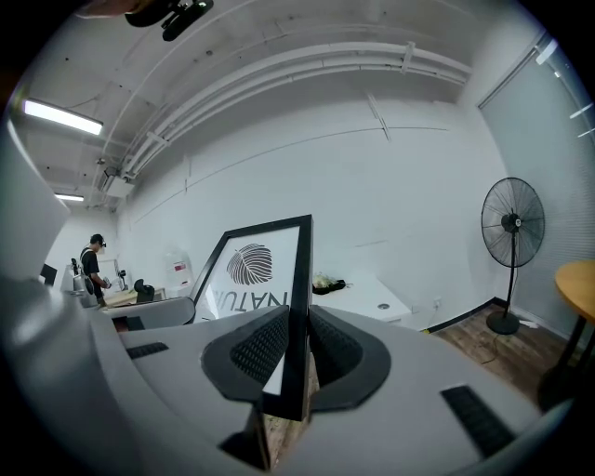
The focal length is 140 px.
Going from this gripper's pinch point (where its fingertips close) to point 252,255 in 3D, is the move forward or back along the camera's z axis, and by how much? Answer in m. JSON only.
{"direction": "forward", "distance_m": 0.052}

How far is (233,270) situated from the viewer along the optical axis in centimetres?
15.3

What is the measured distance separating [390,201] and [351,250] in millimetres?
578

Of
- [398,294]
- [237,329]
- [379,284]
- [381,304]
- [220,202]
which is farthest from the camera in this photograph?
[220,202]

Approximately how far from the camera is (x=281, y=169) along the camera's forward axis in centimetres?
133.1

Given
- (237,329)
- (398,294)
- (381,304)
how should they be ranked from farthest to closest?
(398,294)
(381,304)
(237,329)

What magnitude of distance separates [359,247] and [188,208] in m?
2.136

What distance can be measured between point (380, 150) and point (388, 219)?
693mm

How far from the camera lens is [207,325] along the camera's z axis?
0.065 m

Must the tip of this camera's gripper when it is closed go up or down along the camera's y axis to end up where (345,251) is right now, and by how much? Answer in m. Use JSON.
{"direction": "down", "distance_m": 0.083}

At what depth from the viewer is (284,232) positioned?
16.7cm

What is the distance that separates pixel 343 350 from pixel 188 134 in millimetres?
3048

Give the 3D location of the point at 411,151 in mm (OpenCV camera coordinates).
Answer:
(1130, -858, 1060)

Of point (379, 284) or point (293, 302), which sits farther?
point (379, 284)

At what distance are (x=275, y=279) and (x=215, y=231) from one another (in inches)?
65.57

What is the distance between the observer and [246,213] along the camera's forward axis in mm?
1408

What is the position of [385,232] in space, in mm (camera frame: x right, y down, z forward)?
(764, -29, 1131)

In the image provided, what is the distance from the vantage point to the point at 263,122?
4.570ft

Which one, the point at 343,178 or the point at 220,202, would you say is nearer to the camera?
the point at 343,178

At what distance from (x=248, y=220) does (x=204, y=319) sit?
1.367 m

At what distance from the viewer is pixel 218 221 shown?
1.485 m

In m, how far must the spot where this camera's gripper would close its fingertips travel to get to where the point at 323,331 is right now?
0.034

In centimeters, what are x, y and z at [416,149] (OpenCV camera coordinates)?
(119.2, -88.8, 104.7)

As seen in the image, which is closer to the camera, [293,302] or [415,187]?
[293,302]

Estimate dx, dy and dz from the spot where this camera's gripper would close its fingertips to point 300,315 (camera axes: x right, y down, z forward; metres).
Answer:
(0.008, 0.012, 0.000)

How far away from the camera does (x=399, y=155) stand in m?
1.092

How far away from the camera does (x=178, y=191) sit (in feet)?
5.439
